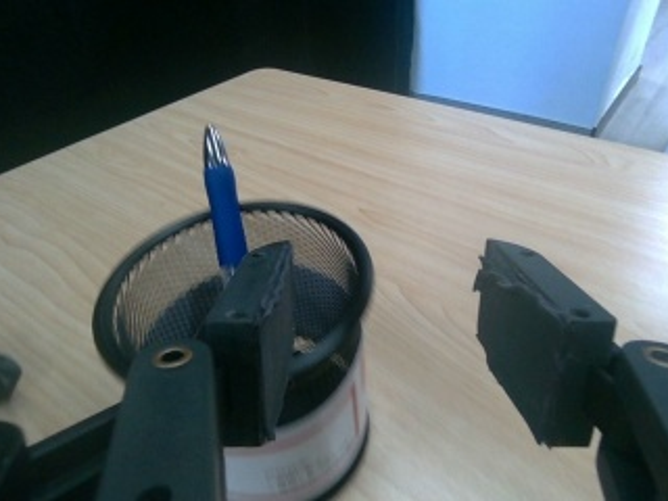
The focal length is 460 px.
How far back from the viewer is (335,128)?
0.466 metres

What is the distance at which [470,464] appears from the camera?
195mm

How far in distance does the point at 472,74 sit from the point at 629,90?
2.620 feet

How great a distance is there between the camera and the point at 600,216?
32.1cm

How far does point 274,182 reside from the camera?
0.391 metres

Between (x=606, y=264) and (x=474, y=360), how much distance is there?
12.2 centimetres

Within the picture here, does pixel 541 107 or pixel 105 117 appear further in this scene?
pixel 541 107

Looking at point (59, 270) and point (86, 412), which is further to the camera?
point (59, 270)

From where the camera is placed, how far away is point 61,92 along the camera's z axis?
1.028 metres

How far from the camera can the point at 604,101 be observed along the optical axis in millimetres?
1581

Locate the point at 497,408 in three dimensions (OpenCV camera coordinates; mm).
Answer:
(79, 75, 214)

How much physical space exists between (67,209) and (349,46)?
140.7cm

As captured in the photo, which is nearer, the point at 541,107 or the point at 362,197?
the point at 362,197

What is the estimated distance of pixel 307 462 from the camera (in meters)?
0.158

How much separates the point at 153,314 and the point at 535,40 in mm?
1767

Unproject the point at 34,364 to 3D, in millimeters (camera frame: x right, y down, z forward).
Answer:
(-167, 63, 257)

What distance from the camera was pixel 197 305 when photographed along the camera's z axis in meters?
0.185
